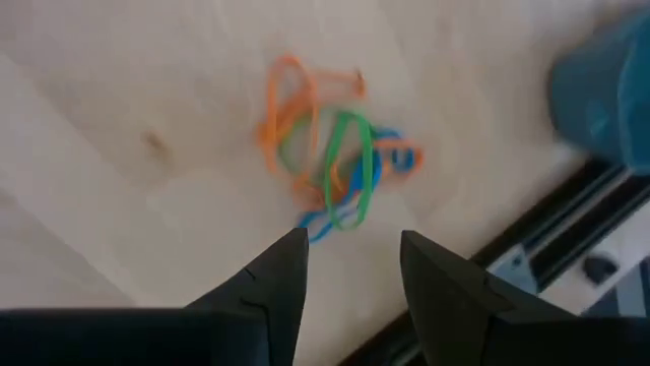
The teal basket at (x=601, y=74): still ahead of the fingertips after they advance 110 mm in the direction they face? Answer yes or no.
yes

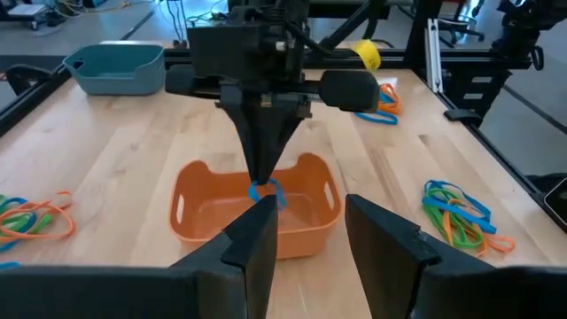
The orange basket at (x=211, y=199): still ahead of the fingertips after they advance 400 mm in the direction they face? Answer yes or no.
no

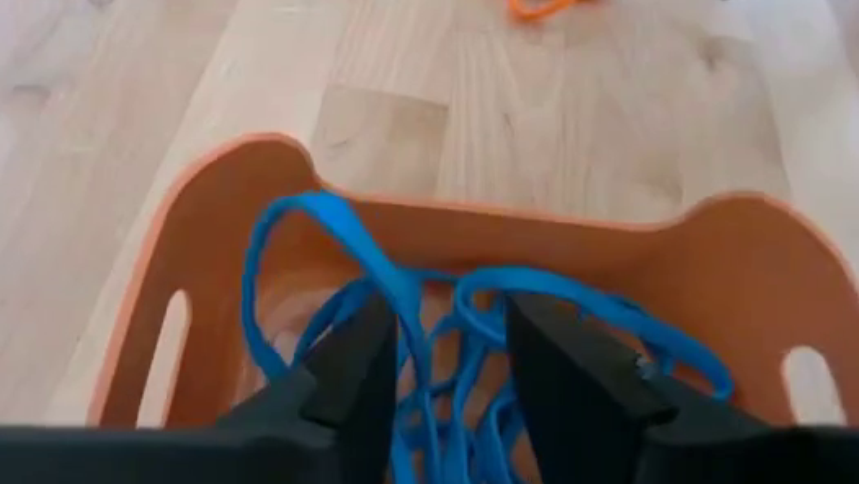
The small orange plastic basket at (x=734, y=272): still ahead of the fingertips after they advance 10 mm in the direction they face? Answer yes or no.
yes

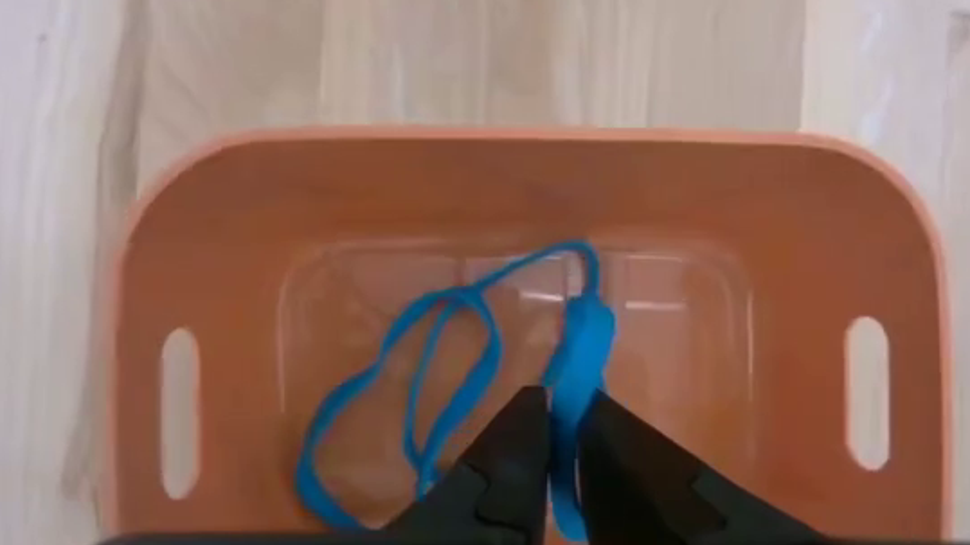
The small orange plastic basket at (x=758, y=234): still ahead of the fingertips after they advance 37 mm in the direction they face? Answer yes or no.
yes

